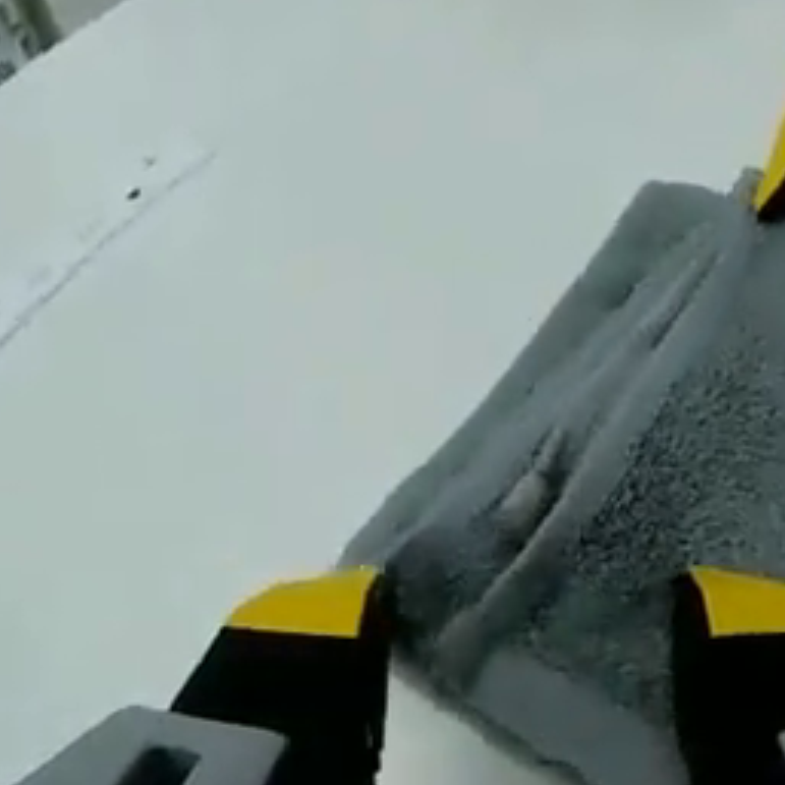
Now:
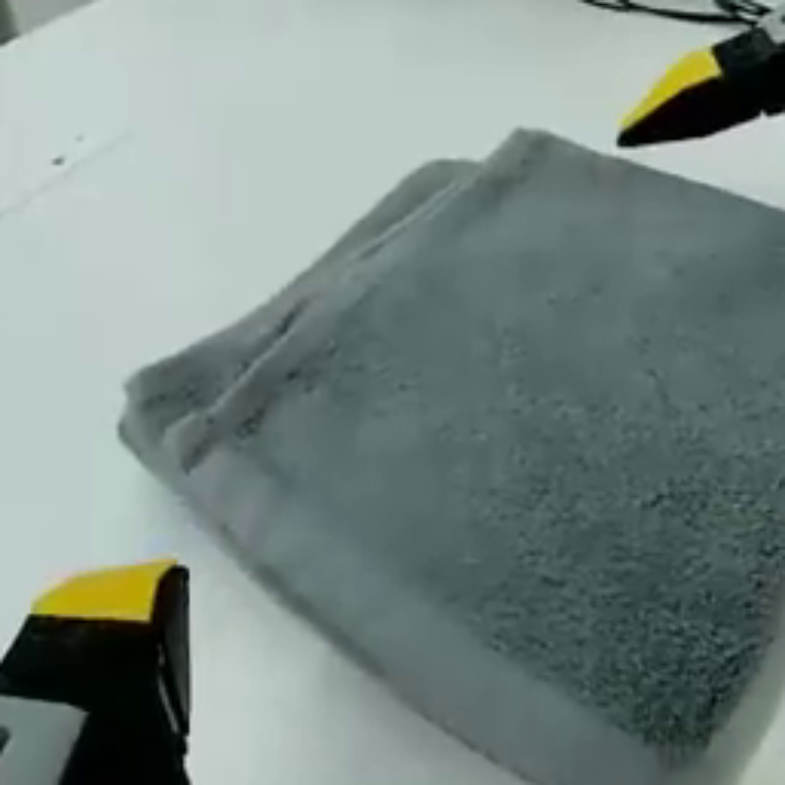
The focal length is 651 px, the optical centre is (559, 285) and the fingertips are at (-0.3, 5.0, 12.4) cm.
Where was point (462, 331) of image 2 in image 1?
[772, 441]
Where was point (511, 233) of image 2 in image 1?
out of view
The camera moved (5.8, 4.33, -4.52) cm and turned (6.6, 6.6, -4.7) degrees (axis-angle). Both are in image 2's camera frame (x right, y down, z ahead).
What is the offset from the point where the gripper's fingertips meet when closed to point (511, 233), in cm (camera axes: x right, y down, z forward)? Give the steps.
Match in image 1: out of view, so can't triangulate
Depth by eye ≈ 21.5 cm
Right of the camera = (x - centre x) × depth / focal length = (511 - 559) × 21.5 / 651 = -1.6 cm
Down from the camera = (y - centre y) × depth / focal length = (233 - 285) × 21.5 / 651 = -1.7 cm
From the fingertips = (right, down, depth) - fingertips = (-1.6, -1.7, 21.5) - (-0.3, 5.0, 12.4) = (-1.3, -6.7, 9.1) cm
If I closed now, would that point be between the fingertips? no
